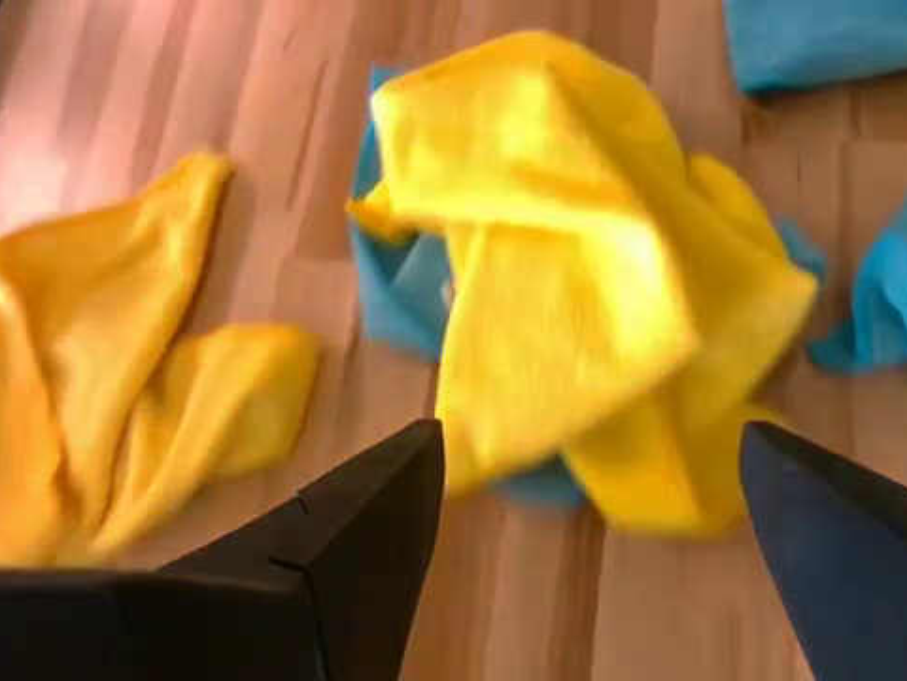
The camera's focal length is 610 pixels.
### If an object at the centre and the yellow towel located at [635, 294] were listed from left to right, would the yellow towel located at [635, 294] be listed before or after the centre object?
After

### Suppose the yellow towel located at [635, 294] and a cup placed at the exact middle of the image trade positions. Which way does the cup travel, right or left?
Right

